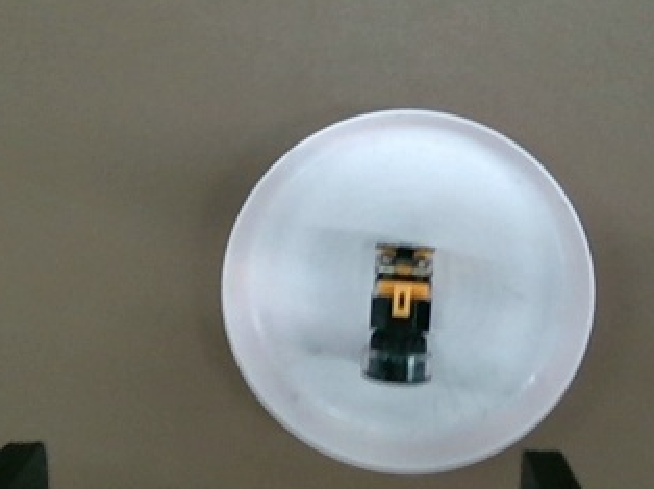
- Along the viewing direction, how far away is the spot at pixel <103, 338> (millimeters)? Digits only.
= 444
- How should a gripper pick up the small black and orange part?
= Close the jaws gently across its narrow width, gripping the sides of its body, and lift it straight up.
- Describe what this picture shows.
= Seen from above, a small black and orange component that looks like a push-button switch lies on a round white plate on a plain brown surface, with dark gripper tips at the bottom corners.
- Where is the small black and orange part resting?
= It is resting on a round white plate.
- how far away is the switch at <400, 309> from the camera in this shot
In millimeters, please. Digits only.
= 391
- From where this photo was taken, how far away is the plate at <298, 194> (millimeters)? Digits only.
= 409
